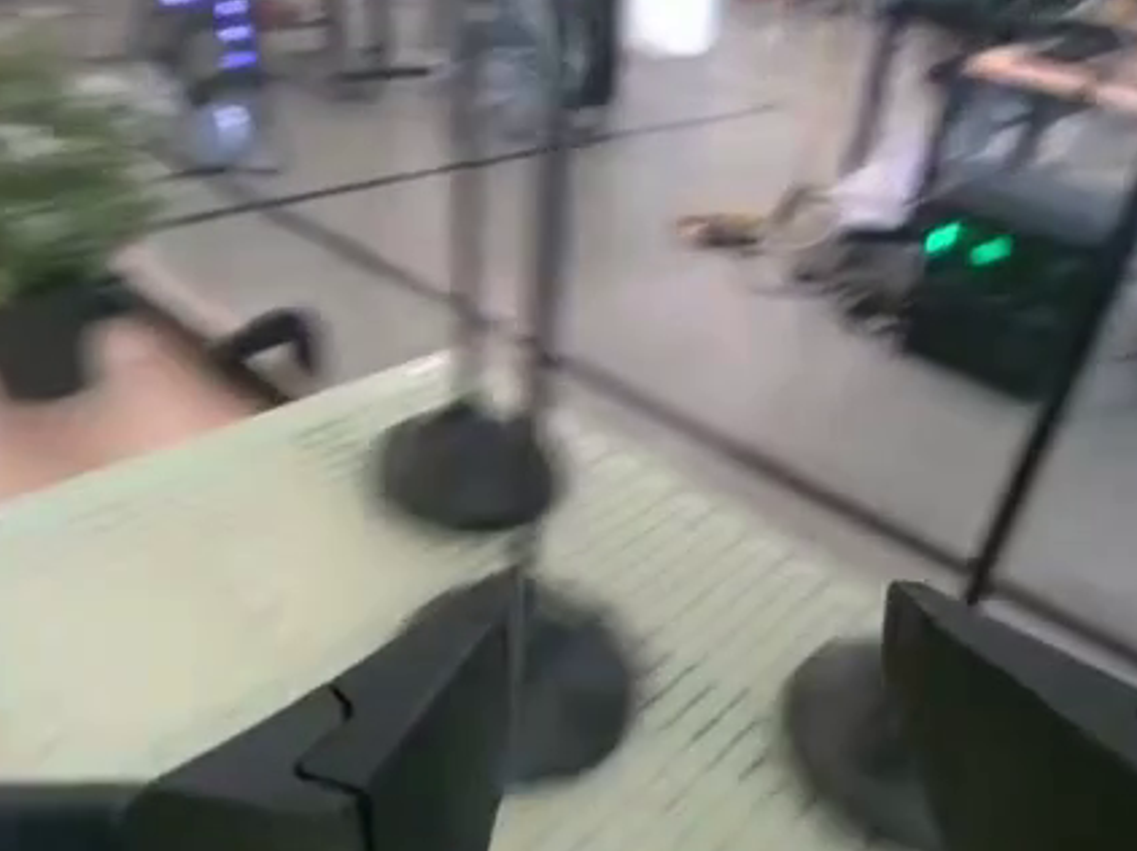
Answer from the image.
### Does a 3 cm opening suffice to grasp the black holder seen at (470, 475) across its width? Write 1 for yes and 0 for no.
0

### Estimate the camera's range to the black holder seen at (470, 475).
I'd estimate 0.282 m.

